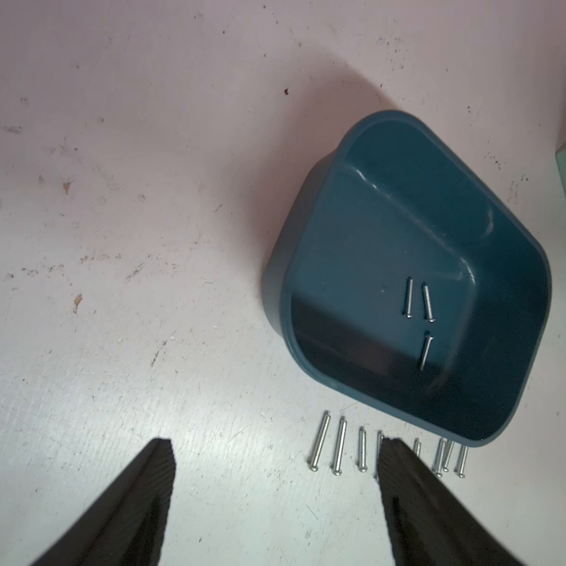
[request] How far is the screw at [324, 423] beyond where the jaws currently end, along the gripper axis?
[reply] ~0.123 metres
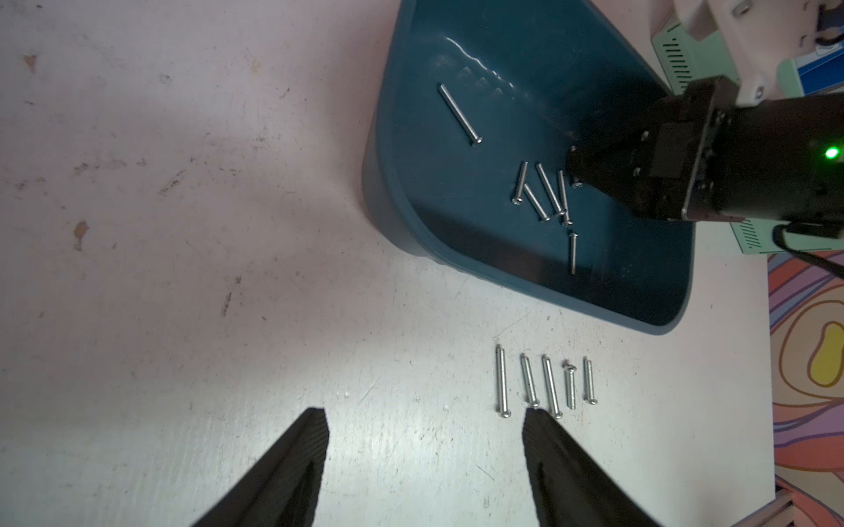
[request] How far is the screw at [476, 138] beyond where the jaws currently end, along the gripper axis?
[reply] ~0.152 metres
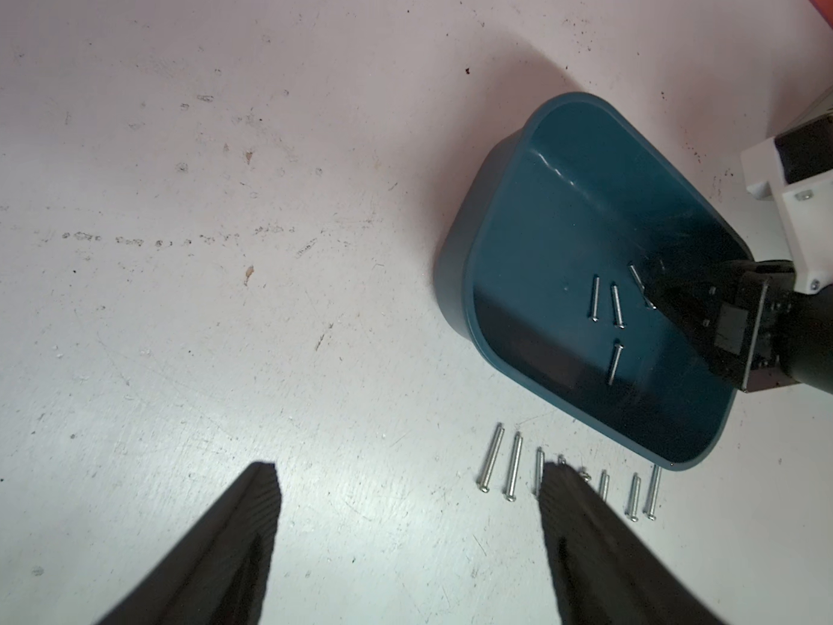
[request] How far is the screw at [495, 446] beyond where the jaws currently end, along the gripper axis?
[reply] ~0.141 metres
